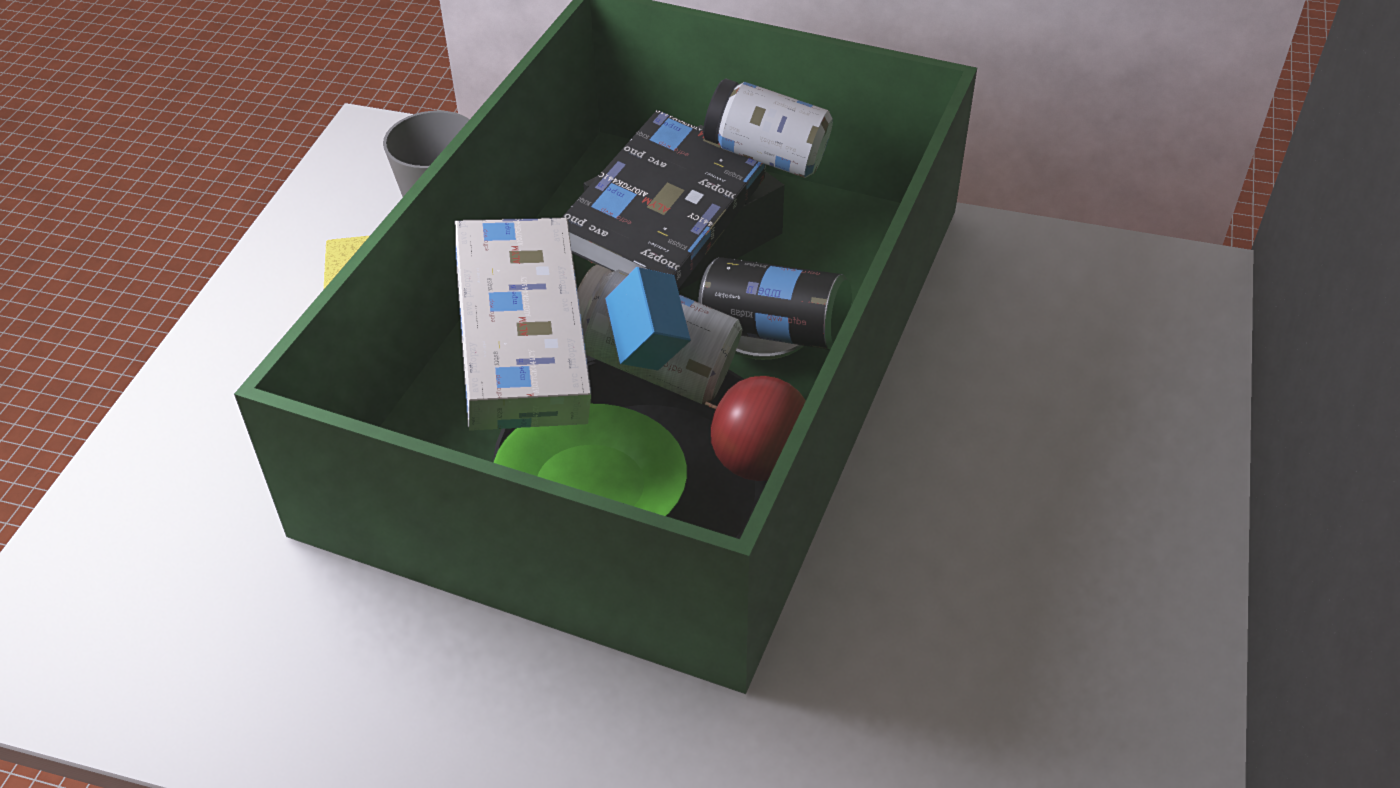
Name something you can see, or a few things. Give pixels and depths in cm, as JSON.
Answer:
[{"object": "box", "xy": [521, 324], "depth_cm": 107.9}, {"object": "block", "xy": [647, 319], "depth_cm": 107.0}]

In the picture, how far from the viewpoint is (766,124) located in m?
1.26

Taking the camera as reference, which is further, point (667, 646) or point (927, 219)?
point (927, 219)

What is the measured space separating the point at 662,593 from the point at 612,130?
67.2 cm

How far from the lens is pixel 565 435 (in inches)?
45.03

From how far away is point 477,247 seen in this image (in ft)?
3.67

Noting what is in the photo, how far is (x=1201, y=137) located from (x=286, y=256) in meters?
1.03

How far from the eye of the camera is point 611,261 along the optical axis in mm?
1253

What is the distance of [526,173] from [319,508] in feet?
1.41

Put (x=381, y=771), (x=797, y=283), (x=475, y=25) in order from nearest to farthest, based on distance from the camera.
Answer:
(x=381, y=771), (x=797, y=283), (x=475, y=25)

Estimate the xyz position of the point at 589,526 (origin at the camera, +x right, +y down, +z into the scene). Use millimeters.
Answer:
(-76, 91, 967)

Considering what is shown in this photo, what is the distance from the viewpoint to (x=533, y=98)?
4.395ft

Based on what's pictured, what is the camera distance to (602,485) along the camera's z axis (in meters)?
1.11

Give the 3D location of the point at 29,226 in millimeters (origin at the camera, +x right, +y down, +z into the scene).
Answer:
(-1236, -309, 2597)

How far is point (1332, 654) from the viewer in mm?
839

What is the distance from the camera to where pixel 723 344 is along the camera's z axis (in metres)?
1.13

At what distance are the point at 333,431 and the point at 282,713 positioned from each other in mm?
216

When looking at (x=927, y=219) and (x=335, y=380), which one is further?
(x=927, y=219)
